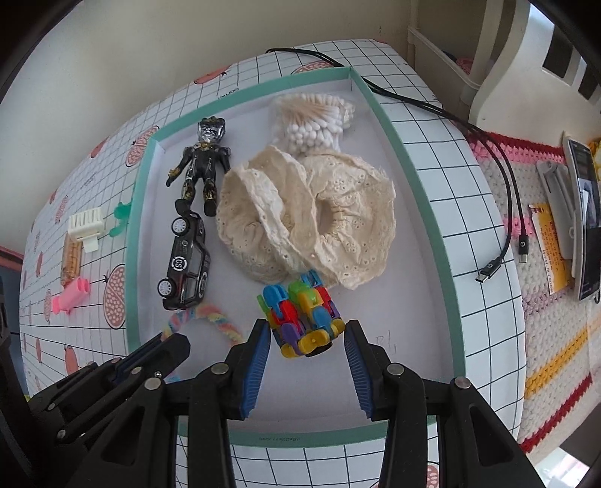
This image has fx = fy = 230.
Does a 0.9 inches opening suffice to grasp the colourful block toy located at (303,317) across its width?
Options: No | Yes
No
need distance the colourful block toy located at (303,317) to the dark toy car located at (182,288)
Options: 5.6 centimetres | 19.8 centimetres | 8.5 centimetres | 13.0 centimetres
8.5 centimetres
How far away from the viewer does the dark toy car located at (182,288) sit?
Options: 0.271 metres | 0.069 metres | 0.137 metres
0.137 metres
